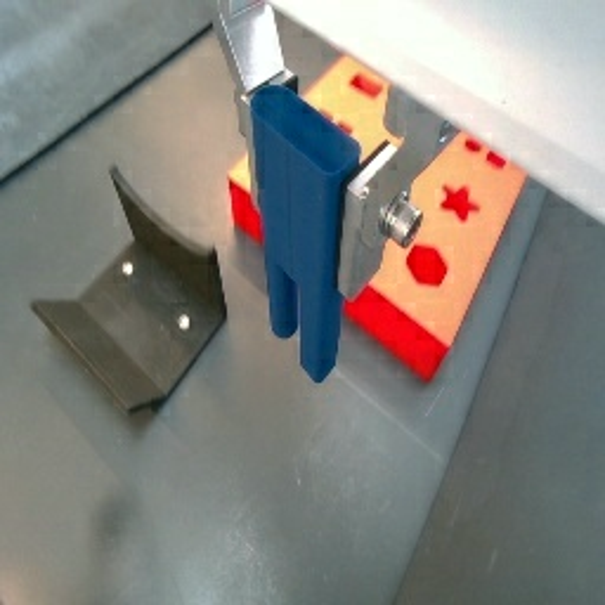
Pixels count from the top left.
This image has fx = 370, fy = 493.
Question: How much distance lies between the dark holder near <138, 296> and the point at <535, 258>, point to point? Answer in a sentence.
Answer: The real-world distance between the dark holder near <138, 296> and the point at <535, 258> is approximately 385 millimeters.

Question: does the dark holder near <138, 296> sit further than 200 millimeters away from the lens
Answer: Yes

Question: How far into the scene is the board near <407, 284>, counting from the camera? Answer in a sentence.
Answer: Measured from the camera, the board near <407, 284> is 301 millimeters away.

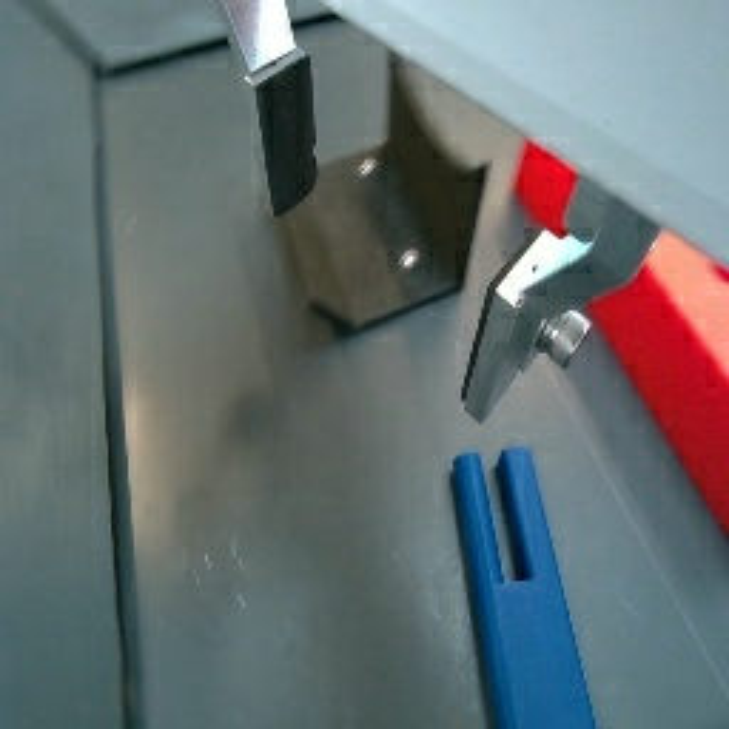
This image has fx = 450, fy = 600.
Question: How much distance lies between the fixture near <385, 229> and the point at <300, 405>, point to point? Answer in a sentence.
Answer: The real-world distance between the fixture near <385, 229> and the point at <300, 405> is approximately 114 millimeters.

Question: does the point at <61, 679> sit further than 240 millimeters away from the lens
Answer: No

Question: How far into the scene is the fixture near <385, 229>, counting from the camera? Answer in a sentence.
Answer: Measured from the camera, the fixture near <385, 229> is 308 millimeters away.

